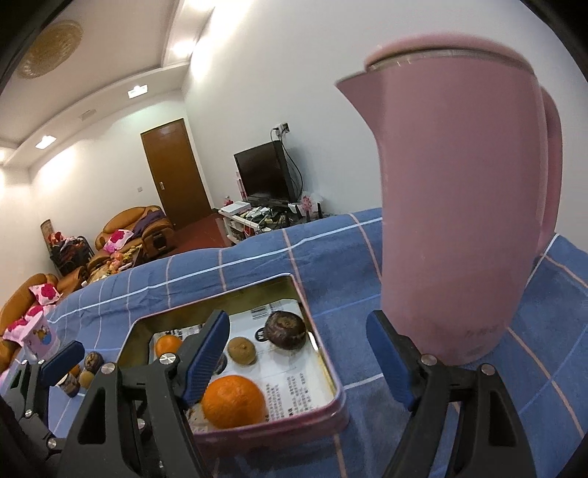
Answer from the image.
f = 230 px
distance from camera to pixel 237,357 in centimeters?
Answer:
Pixel 237,357 has a depth from the camera of 18.1 cm.
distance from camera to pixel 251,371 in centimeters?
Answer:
Pixel 251,371 has a depth from the camera of 18.3 cm.
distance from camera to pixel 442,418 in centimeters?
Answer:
Pixel 442,418 has a depth from the camera of 4.1 cm.
